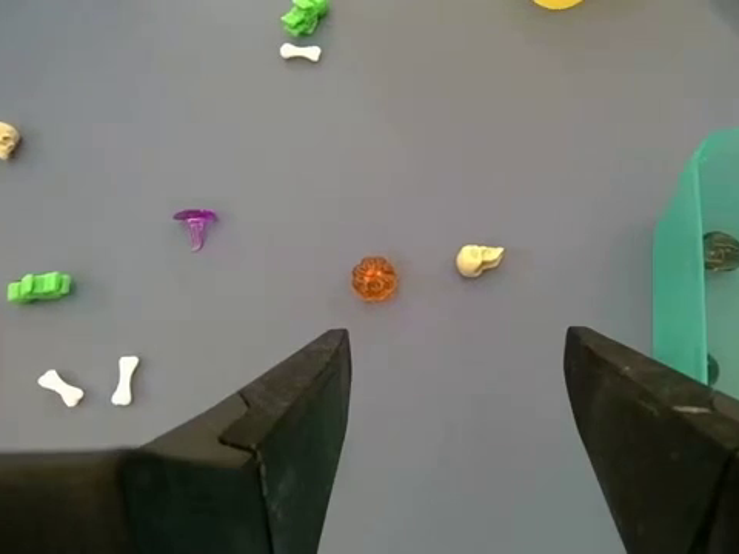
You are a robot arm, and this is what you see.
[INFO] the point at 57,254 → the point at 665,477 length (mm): 328
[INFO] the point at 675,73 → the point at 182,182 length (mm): 295
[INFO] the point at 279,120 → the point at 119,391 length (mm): 175
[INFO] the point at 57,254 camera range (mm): 305
